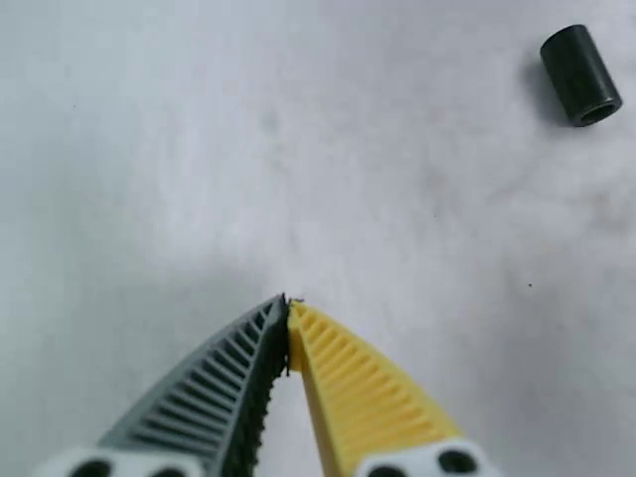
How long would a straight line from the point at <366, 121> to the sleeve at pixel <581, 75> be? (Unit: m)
0.081
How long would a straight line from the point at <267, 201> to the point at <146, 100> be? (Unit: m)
0.076
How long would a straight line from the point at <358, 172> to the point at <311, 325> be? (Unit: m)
0.082
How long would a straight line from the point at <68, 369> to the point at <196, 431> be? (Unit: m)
0.115
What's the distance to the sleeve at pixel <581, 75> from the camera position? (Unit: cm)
16.7
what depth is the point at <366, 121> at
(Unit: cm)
18.7
